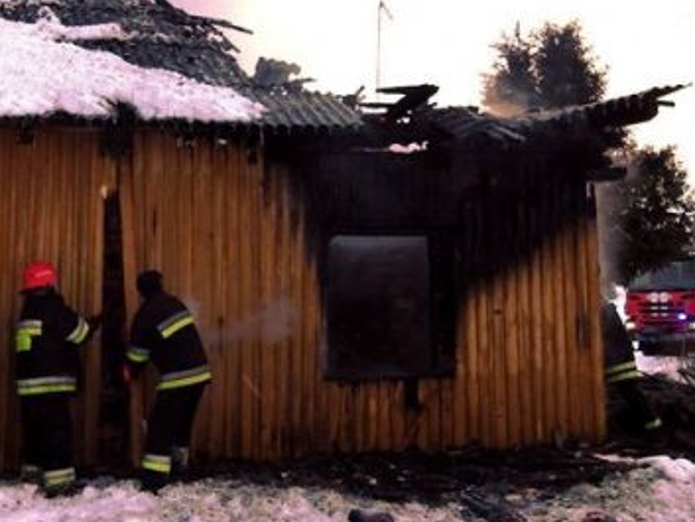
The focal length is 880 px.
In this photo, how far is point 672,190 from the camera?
26.1 m

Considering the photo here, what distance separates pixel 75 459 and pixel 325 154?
12.3ft

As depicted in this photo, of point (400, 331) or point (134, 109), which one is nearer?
point (134, 109)

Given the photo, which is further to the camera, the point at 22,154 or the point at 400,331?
the point at 400,331

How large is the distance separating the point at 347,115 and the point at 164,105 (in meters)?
1.78

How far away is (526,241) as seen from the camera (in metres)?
9.69

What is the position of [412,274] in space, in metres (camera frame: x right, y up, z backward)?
(0.83, -0.17, -12.28)

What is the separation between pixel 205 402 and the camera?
26.8 feet

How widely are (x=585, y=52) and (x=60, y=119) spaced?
2336 cm

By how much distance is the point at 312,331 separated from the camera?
8.67 meters

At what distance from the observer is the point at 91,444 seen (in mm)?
7756

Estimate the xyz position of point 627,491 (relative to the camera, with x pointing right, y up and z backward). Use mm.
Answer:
(2210, -1853, -7725)

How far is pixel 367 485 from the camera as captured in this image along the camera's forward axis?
25.1ft

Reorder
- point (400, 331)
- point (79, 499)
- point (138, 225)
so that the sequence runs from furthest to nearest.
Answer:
point (400, 331) > point (138, 225) > point (79, 499)

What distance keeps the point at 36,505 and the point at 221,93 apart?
160 inches

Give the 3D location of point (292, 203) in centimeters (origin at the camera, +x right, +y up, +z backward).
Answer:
(-55, 56, -861)

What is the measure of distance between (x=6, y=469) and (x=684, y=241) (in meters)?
22.4

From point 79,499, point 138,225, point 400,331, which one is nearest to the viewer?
point 79,499

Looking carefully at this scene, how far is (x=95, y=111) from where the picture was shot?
7.19m

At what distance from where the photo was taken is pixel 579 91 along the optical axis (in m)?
27.7

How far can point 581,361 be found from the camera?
32.3 ft

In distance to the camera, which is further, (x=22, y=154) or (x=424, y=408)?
(x=424, y=408)

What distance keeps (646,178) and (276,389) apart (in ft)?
63.9
